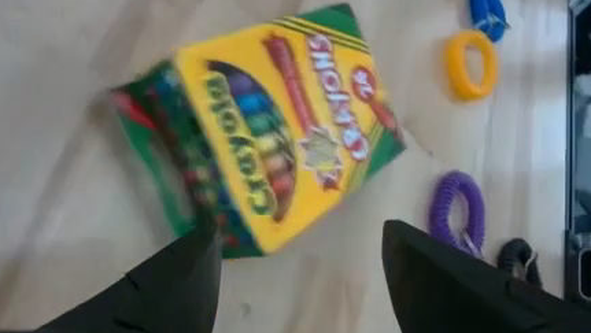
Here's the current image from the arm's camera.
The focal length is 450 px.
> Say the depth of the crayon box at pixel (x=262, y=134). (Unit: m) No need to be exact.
0.15 m
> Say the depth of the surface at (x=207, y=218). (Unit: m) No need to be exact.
0.15 m
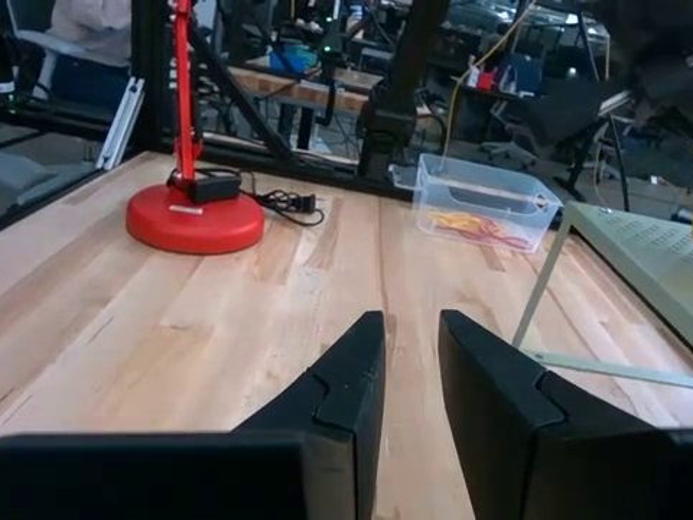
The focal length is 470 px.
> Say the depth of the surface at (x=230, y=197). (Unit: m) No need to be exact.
0.57 m
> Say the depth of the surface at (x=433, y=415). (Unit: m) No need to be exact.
0.35 m
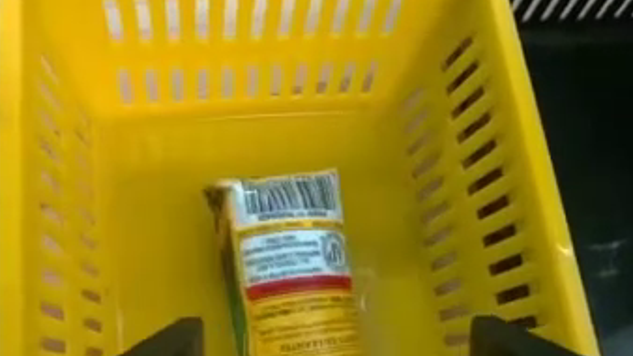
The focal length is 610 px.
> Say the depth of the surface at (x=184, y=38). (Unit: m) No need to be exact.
0.15 m
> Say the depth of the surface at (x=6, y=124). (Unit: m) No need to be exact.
0.11 m
